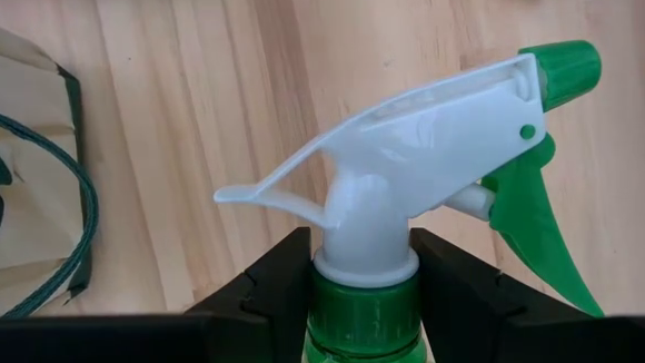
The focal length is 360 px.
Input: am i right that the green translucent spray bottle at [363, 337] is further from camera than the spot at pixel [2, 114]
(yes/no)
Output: No.
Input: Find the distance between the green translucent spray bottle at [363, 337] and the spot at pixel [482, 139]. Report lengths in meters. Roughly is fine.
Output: 0.05 meters.
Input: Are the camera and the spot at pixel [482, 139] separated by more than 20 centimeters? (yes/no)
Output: No.
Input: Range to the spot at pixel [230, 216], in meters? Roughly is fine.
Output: 0.27 meters.
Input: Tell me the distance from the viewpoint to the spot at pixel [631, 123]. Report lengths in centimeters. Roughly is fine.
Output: 26 centimeters.
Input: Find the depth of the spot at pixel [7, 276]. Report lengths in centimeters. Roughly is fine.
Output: 20 centimeters.
